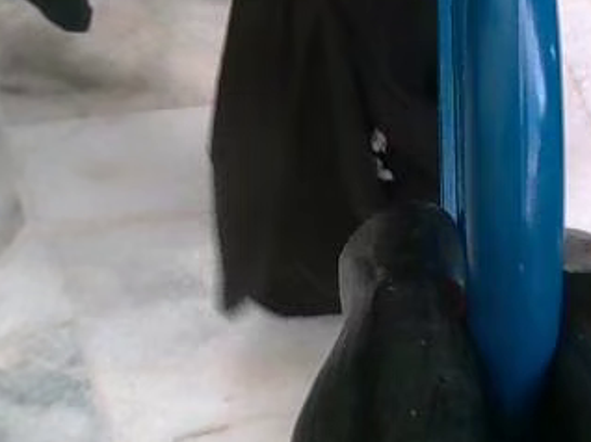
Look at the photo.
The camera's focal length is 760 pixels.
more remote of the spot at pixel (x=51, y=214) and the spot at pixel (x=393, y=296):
The spot at pixel (x=51, y=214)
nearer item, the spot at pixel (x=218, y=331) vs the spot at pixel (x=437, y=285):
The spot at pixel (x=437, y=285)
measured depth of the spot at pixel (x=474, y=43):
0.062 meters
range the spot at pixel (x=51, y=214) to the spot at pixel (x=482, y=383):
0.811 meters
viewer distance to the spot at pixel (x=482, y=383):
0.064 meters
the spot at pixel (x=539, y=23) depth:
0.060 meters
